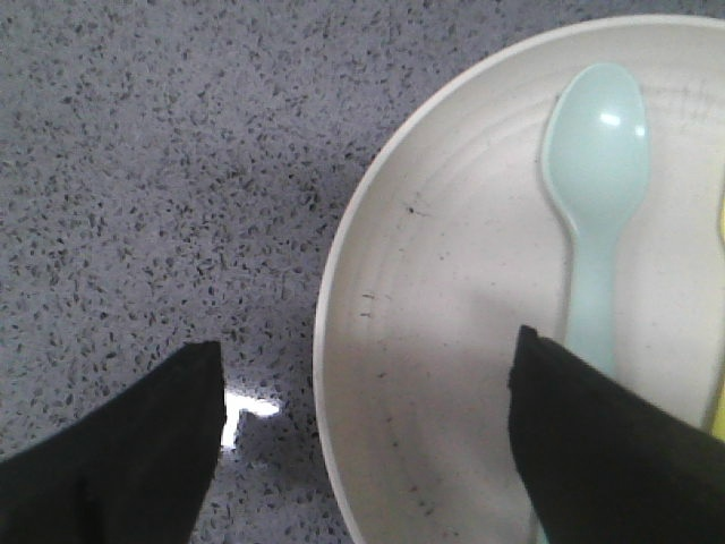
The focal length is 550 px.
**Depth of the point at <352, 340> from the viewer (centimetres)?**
17.0 centimeters.

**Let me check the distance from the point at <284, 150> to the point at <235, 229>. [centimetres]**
3.2 centimeters.

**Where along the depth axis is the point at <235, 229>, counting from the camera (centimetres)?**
18.8 centimeters.

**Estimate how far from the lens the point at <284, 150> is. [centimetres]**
19.2 centimeters.

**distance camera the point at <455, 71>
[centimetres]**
19.5 centimeters.

